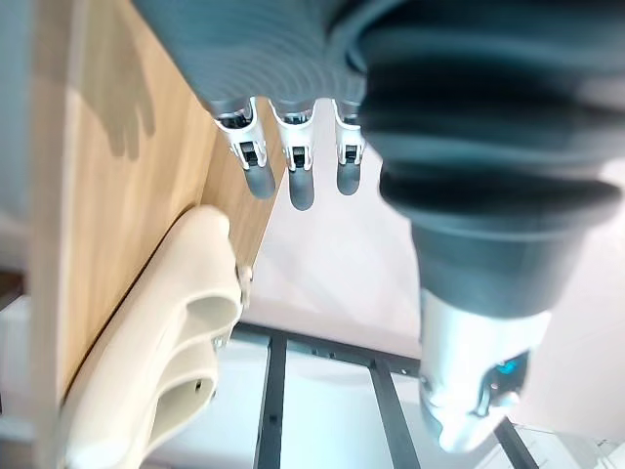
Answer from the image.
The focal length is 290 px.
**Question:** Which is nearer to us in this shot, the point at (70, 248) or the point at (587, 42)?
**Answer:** the point at (587, 42)

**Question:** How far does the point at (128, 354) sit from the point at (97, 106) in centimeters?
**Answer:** 12.5 cm

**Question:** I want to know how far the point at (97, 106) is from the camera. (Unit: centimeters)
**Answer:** 9.6 cm

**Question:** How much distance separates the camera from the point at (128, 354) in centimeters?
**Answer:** 15.8 cm

